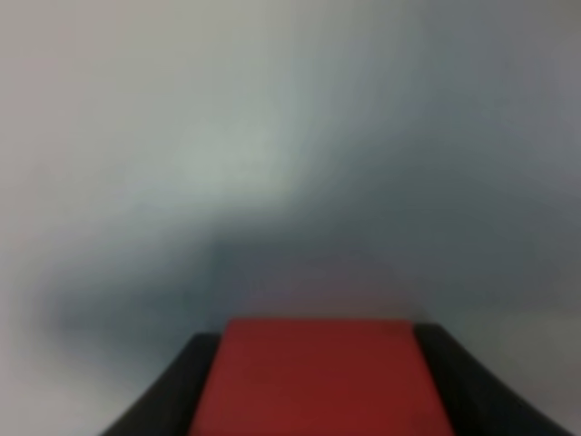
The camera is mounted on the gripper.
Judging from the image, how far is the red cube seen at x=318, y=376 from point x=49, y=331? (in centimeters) Just about 6.5 centimetres.
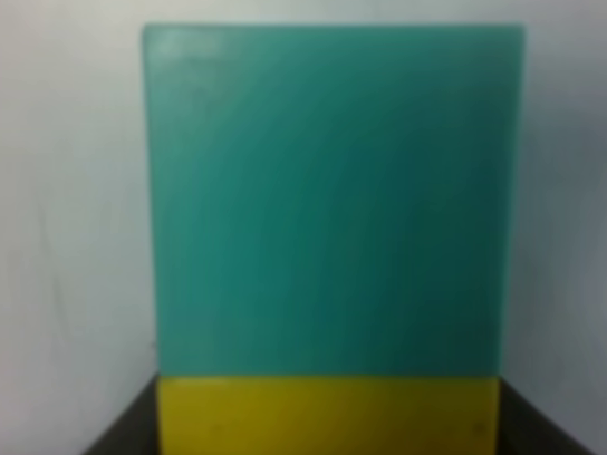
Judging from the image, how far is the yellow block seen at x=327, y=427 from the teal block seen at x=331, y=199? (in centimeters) Just about 3.1 centimetres.
